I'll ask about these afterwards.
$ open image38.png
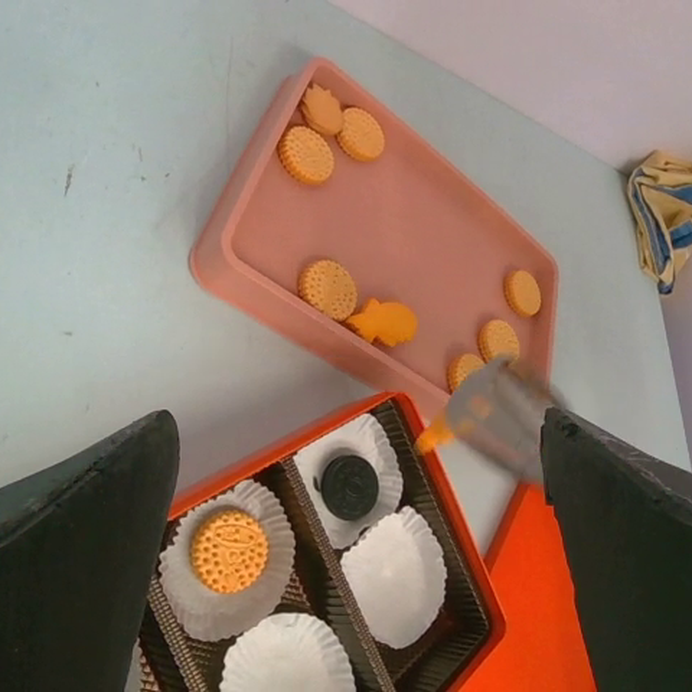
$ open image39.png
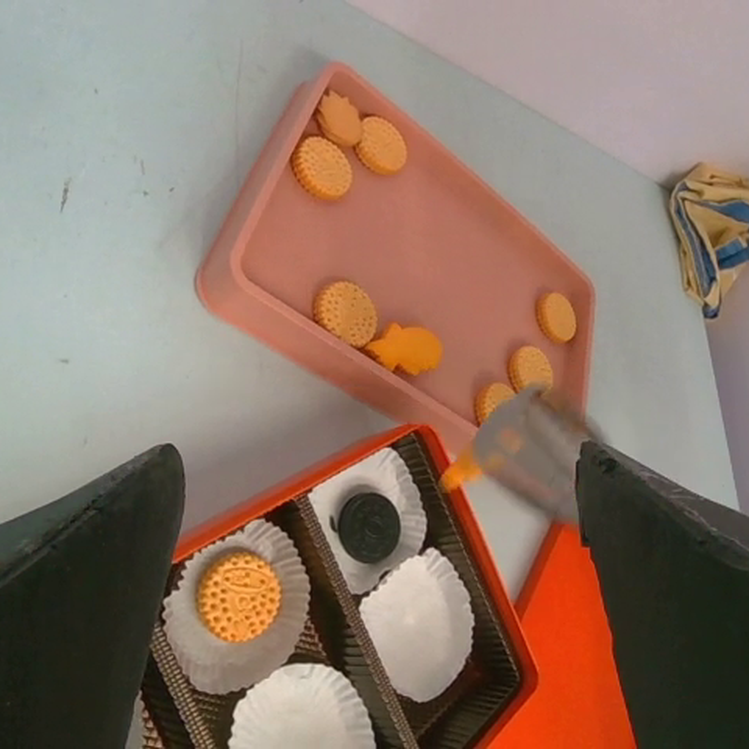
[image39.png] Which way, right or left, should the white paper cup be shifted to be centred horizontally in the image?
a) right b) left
a) right
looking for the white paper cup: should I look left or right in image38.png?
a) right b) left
b) left
